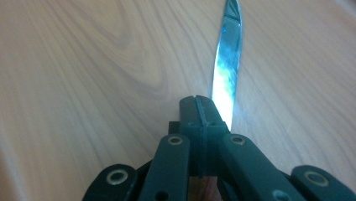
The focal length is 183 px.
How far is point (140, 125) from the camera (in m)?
0.121
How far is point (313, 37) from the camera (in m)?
0.118
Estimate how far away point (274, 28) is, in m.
0.122
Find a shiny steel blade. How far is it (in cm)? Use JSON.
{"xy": [227, 71], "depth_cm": 12.0}
